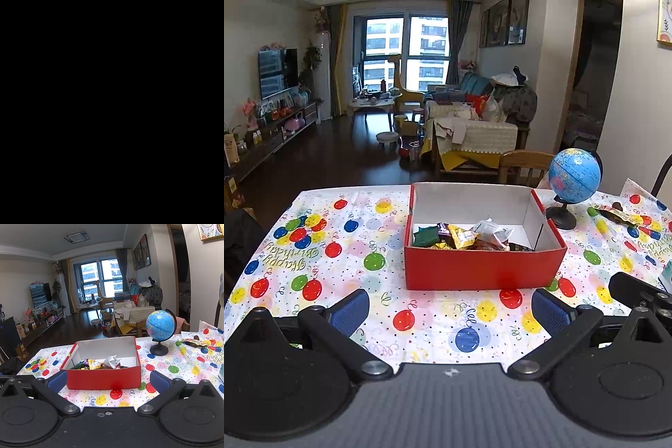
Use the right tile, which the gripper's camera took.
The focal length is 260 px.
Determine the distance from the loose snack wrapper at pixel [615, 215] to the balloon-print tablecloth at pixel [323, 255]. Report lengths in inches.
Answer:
Roughly 31.5 inches.
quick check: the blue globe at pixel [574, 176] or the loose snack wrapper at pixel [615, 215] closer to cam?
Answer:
The blue globe.
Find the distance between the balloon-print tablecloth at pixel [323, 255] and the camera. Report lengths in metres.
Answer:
Roughly 0.507 metres.
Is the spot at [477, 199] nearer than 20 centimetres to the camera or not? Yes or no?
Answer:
No.
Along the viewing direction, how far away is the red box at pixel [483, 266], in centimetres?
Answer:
Roughly 41.9 centimetres.
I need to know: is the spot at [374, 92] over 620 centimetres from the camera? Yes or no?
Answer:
No.
